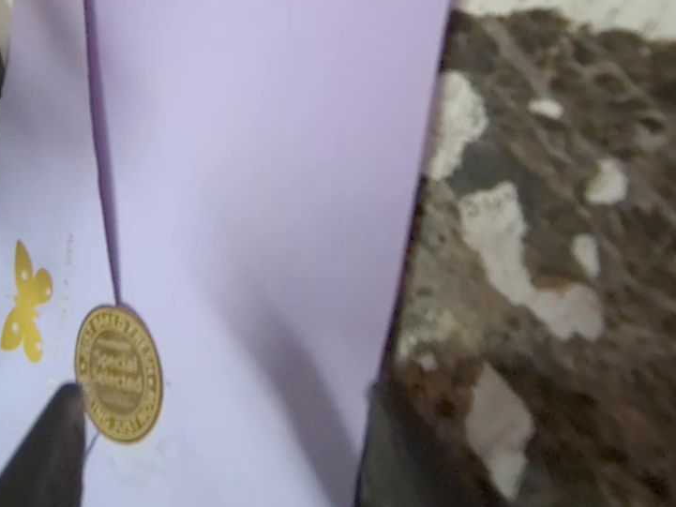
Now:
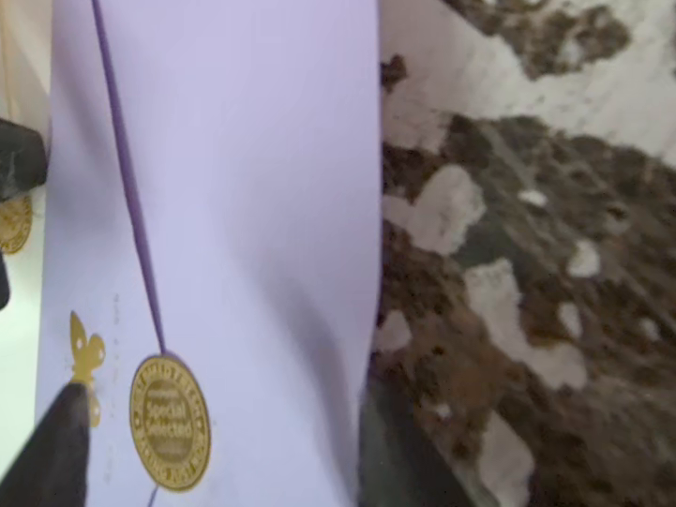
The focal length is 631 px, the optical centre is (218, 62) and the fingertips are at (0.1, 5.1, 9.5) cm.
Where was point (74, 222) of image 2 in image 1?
[34, 144]
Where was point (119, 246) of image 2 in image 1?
[80, 177]
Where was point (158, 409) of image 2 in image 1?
[107, 359]
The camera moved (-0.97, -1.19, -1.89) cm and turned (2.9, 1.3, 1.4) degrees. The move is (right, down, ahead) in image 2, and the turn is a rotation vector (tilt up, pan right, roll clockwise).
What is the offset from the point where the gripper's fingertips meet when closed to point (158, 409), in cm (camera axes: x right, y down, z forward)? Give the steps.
Same point in image 1: (107, 359)
Lens distortion: small
Without the rotation = (107, 359) rotated by (-2.9, -1.3, -1.4) degrees = (97, 403)
Shift in x = 97 − 158 = -61 px
Pixels from centre = 97 − 218 = -121 px
Depth = (focal length × move right − pixels from centre × move ahead) / shift = (631 × (-0.97) − (-121) × (-1.89)) / (-61) = (-612.07 − 228.69) / (-61) = -840.76 / (-61) = 13.8 cm
Right of the camera ≈ -1.3 cm
Down from the camera ≈ 7.1 cm
From the fingertips = (right, down, depth) − fingertips = (-1.3, 7.1, 13.8) − (0.1, 5.1, 9.5) = (-1.4, 2.0, 4.3) cm
Between the fingers? no
